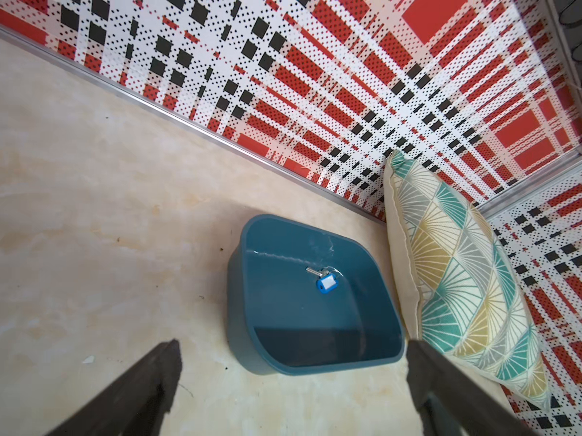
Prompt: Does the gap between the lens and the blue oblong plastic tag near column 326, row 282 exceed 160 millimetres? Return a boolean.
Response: True

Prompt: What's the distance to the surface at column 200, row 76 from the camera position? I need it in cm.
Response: 41.2 centimetres from the camera.

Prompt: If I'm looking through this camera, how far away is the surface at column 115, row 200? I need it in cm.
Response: Somewhere near 26.9 centimetres.

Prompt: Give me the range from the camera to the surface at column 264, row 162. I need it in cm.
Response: Roughly 53.0 centimetres.

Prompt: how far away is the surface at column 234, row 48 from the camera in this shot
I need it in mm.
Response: I'd say 386 millimetres.

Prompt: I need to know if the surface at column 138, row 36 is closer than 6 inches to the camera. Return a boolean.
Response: False

